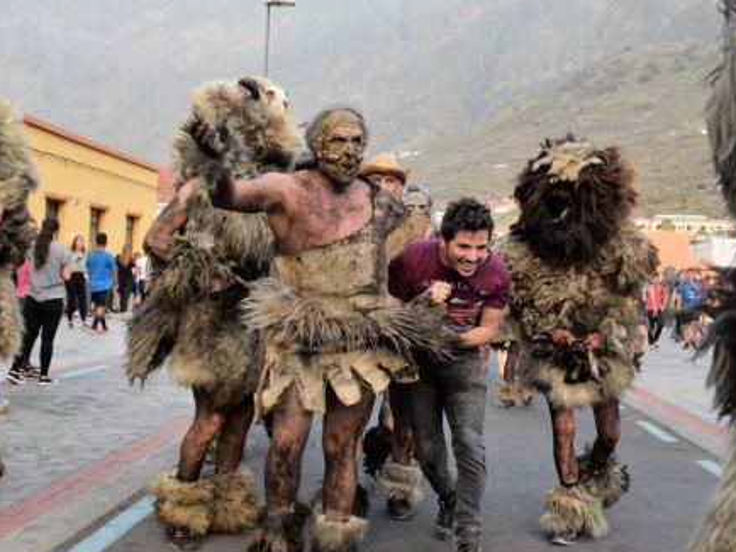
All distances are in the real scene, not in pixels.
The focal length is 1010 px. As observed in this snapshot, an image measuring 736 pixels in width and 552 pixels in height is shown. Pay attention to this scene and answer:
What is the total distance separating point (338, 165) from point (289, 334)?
2.63ft

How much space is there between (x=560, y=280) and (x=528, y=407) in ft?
20.7

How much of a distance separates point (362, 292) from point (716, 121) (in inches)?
97.4

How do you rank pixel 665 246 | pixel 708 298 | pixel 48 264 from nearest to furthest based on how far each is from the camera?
1. pixel 708 298
2. pixel 48 264
3. pixel 665 246

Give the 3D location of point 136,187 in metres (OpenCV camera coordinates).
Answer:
(-7.89, -3.04, 34.50)

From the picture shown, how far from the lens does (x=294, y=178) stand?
454 cm

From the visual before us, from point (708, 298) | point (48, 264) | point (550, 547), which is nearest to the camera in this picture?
point (708, 298)

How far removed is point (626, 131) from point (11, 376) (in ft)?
205

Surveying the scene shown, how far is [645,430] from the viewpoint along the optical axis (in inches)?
409

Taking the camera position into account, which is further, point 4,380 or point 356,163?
point 4,380

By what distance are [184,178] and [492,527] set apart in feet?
9.19

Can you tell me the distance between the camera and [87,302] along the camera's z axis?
24531 millimetres

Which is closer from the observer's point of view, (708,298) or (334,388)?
(708,298)

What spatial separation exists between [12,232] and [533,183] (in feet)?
10.0

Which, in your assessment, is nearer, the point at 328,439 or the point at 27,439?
the point at 328,439

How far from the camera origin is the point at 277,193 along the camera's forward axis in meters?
4.41

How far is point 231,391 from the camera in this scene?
544 centimetres

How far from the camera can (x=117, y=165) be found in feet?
107

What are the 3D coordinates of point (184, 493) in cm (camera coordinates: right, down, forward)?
(-99, 117, 543)

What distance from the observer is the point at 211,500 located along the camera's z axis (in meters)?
5.55

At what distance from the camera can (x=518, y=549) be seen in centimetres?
559

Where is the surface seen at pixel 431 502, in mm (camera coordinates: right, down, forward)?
(428, 1524, 6789)

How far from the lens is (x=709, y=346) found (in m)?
2.57
